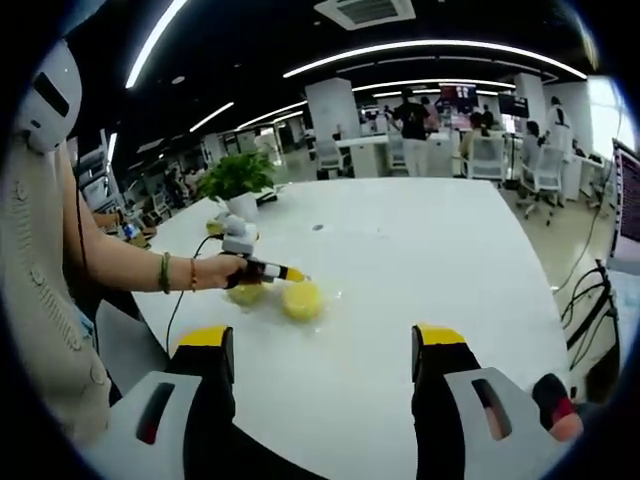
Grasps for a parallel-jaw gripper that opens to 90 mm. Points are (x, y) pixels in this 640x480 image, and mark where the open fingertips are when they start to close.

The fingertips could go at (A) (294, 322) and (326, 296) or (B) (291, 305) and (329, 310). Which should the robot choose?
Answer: A

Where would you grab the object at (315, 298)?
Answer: [[285, 315], [324, 296]]

